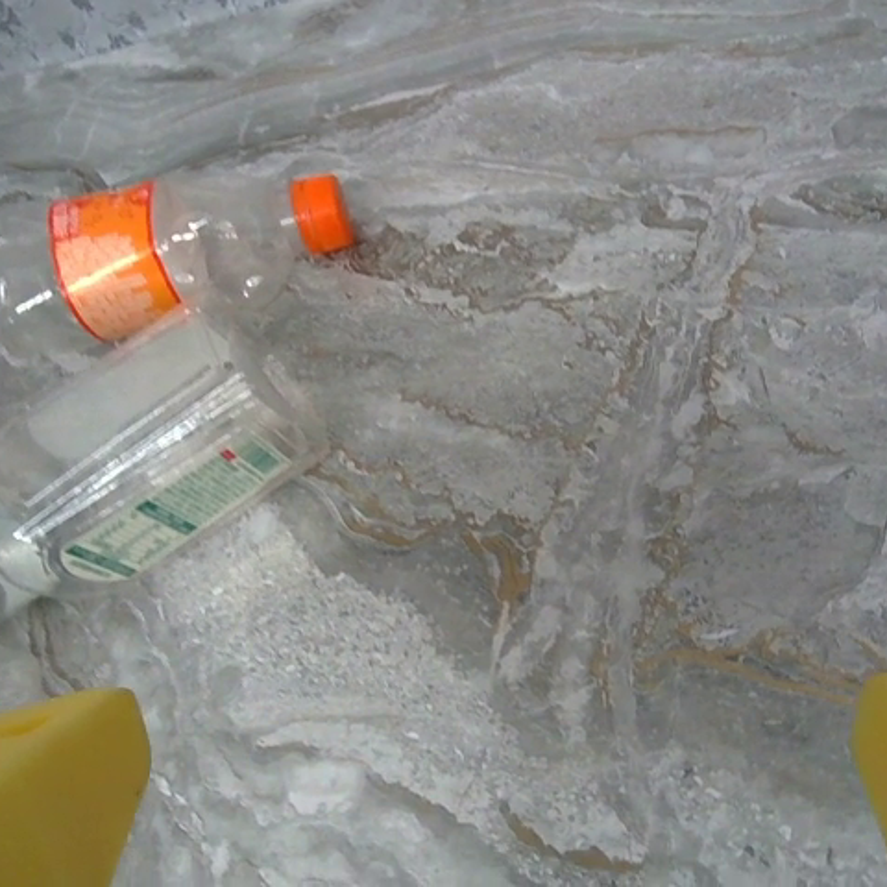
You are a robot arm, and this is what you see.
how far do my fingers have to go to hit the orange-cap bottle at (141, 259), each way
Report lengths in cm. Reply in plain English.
13.5 cm to the left, 1.9 cm up and 21.1 cm forward, gripper frame.

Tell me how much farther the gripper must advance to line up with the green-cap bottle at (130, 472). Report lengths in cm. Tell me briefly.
Close to 12.5 cm.

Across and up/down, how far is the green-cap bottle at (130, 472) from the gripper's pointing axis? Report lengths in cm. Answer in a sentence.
The sideways and vertical offset from the gripper's axis to the green-cap bottle at (130, 472) is 11.1 cm to the left and 2.9 cm down.

